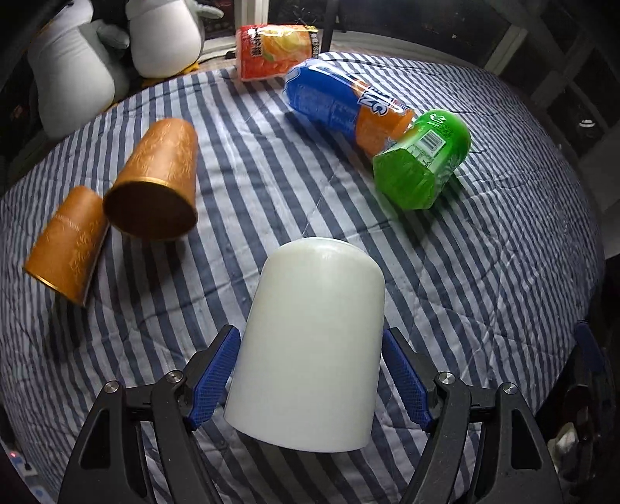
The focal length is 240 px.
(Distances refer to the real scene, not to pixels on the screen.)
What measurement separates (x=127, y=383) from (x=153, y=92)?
355 mm

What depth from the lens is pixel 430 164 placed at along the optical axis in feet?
0.50

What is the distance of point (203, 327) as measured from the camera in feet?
0.49

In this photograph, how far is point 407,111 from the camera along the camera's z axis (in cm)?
16.3

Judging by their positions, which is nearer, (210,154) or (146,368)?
(146,368)

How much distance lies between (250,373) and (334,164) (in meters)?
0.19

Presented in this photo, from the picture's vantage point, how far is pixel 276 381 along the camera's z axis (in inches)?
3.26

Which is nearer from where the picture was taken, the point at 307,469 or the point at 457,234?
the point at 307,469

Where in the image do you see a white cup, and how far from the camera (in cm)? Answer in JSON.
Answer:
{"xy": [310, 349], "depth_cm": 8.7}

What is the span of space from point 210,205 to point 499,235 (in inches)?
12.11

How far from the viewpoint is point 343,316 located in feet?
0.31

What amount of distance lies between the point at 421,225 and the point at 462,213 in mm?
64

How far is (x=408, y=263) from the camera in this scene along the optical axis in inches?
7.33

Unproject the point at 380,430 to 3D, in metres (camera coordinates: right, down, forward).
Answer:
(0.052, 0.123, 0.140)

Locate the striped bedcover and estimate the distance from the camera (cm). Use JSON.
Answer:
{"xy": [484, 271], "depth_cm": 19.5}

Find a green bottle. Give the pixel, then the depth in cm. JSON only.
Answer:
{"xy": [422, 159], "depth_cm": 15.2}

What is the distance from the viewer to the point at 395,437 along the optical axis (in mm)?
139

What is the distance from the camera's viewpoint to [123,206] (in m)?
0.13

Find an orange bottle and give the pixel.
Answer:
(275, 50)

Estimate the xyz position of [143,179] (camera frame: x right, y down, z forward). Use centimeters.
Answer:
(-9.7, -4.9, 10.7)

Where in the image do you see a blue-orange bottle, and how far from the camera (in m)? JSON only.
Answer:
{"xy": [341, 104], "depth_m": 0.174}

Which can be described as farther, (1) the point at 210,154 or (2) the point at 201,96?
(2) the point at 201,96
